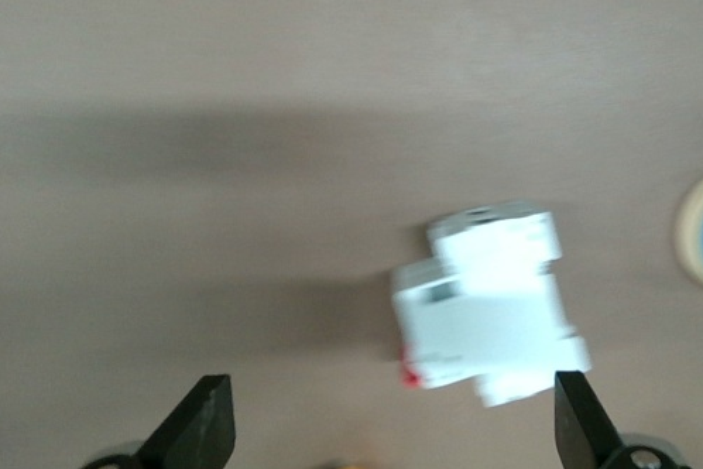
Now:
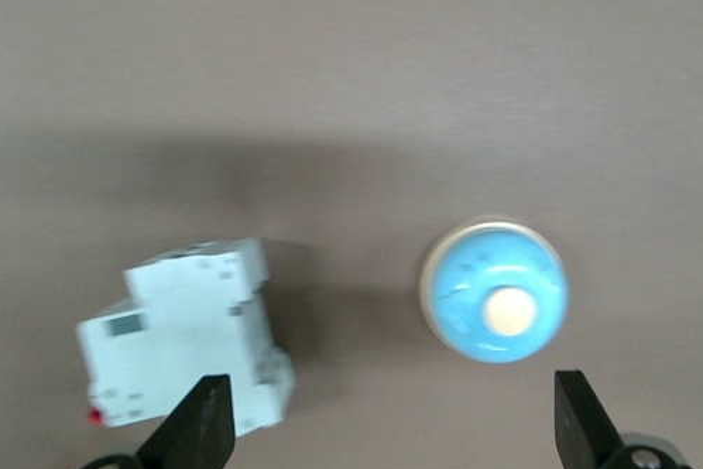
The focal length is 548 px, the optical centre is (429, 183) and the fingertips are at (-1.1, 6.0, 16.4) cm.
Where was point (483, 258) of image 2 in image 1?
out of view
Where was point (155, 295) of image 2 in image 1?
[470, 261]
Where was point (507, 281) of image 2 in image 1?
out of view
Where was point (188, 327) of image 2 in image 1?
[500, 290]
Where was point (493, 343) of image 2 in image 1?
out of view
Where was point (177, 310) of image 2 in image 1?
[490, 274]
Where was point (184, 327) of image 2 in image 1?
[496, 290]
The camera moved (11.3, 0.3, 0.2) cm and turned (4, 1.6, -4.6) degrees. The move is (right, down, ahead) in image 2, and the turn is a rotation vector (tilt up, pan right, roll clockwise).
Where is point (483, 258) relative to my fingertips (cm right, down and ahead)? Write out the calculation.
Match in image 1: out of view, so can't triangulate
Estimated depth: about 23.0 cm
Right of the camera = (x - centre x) * depth / focal length = (483 - 429) * 23.0 / 548 = 2.3 cm
Down from the camera = (y - centre y) * depth / focal length = (258 - 183) * 23.0 / 548 = 3.1 cm
From the fingertips = (right, down, depth) - fingertips = (2.3, 3.1, 23.0) - (-1.1, 6.0, 16.4) = (3.4, -2.9, 6.6) cm
Between the fingers? no
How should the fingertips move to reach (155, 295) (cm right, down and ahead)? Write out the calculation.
Match in image 1: (470, 261)
Lens distortion: small
With the camera's turn undone = (470, 261) rotated by (-4, -1.6, 4.6) degrees = (447, 303)
Parallax in x = 447 - 155 = 292 px
Pixels from centre = 447 - 429 = 18 px
Depth = (focal length * move right - pixels from centre * move ahead) / parallax = (548 * 11.3 - 18 * 0.2) / 292 = (6192.4 - 3.6) / 292 = 6188.8 / 292 = 21.2 cm
Right of the camera = (x - centre x) * depth / focal length = (155 - 429) * 21.2 / 548 = -10.6 cm
Down from the camera = (y - centre y) * depth / focal length = (295 - 183) * 21.2 / 548 = 4.3 cm
From the fingertips = (right, down, depth) - fingertips = (-10.6, 4.3, 21.2) - (-1.1, 6.0, 16.4) = (-9.5, -1.7, 4.8) cm
Between the fingers? no
